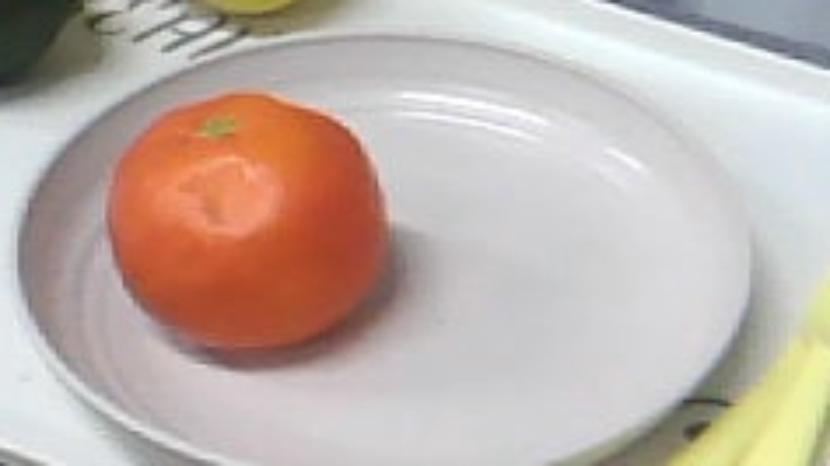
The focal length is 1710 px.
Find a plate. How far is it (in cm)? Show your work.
Pixel: (569, 292)
Endpoints: (19, 271), (751, 271)
Size in the image = 751 − 19 = 732 px
True size ≈ 20.0 cm
Distance from the camera = focal length × true size ÷ size in the image = 1710 × 20.0 ÷ 732 = 46.7 cm
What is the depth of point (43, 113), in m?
0.557
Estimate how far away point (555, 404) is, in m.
0.470
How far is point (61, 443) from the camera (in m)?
0.446
